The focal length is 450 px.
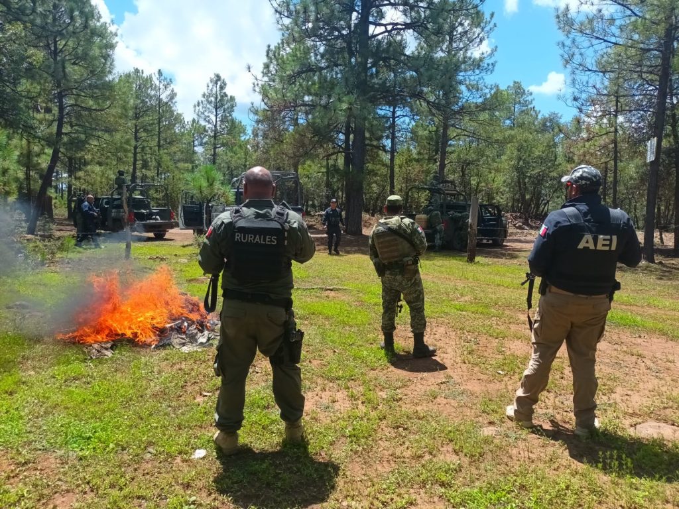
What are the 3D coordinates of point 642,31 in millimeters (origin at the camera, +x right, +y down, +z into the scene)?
(8293, -6113, 12367)

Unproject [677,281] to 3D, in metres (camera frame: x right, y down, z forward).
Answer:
(8.72, 0.69, 11.65)

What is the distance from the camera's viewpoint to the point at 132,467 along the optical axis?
9.47ft

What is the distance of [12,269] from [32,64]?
24.5ft

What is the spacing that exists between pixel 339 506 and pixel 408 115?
55.6ft

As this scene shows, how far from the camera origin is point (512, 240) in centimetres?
2358

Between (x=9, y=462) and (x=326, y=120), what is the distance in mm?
14204

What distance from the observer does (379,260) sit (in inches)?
196

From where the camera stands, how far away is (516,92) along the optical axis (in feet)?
136

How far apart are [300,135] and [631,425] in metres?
16.9

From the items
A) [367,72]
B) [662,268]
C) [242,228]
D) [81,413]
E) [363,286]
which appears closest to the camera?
[242,228]

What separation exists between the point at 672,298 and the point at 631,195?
1503 centimetres

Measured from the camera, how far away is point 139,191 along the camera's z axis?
22.3 metres

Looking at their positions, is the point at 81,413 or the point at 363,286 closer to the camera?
the point at 81,413

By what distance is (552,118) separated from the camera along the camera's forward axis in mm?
40406

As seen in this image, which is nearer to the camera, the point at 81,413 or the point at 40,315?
the point at 81,413

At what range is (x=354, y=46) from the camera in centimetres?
1716

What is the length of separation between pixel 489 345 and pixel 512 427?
2.19 m

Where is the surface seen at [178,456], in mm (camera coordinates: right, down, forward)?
(-1080, 1361, 3033)

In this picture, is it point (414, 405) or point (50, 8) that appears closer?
point (414, 405)

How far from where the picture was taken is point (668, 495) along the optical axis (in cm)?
270

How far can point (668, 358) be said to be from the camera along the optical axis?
214 inches

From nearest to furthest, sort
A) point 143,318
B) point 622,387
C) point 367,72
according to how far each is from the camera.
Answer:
point 622,387 → point 143,318 → point 367,72
